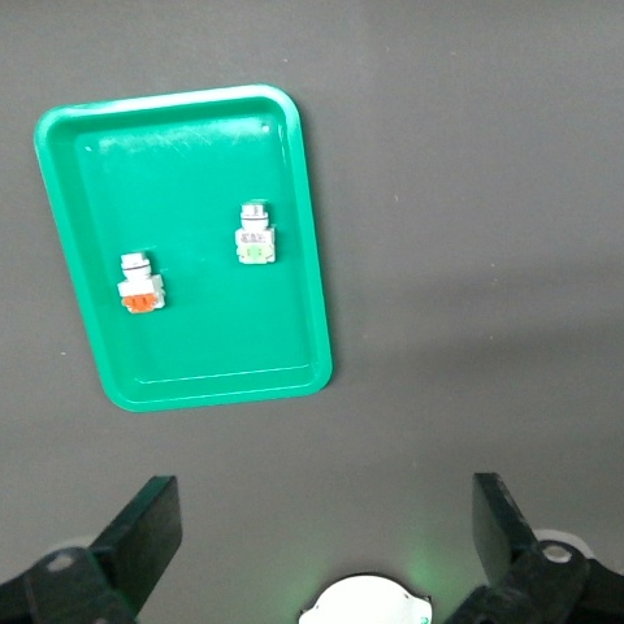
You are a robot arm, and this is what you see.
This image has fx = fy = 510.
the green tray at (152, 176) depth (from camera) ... 53 cm
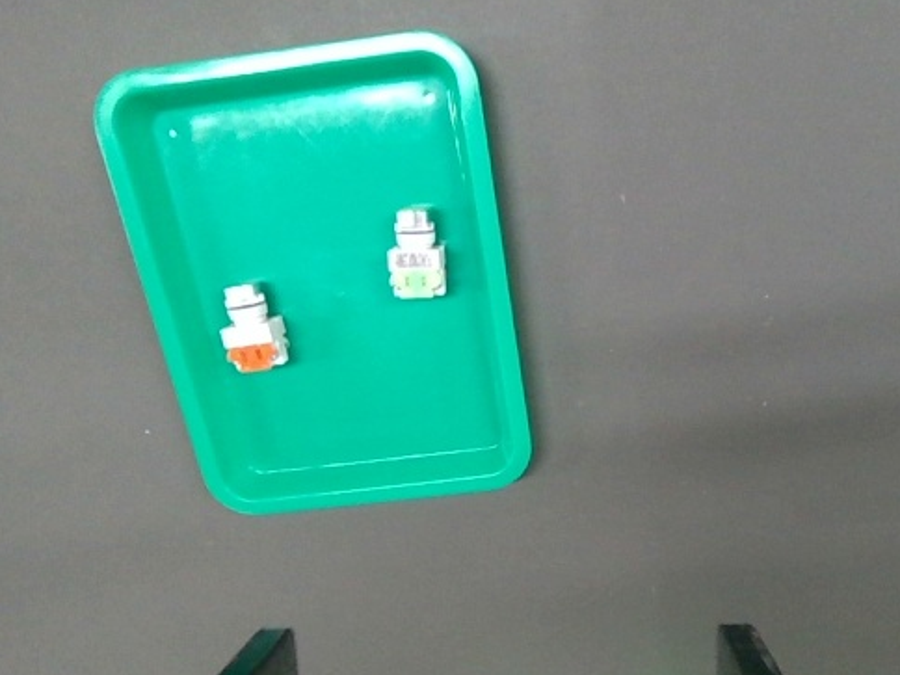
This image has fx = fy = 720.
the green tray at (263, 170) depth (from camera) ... 52 cm
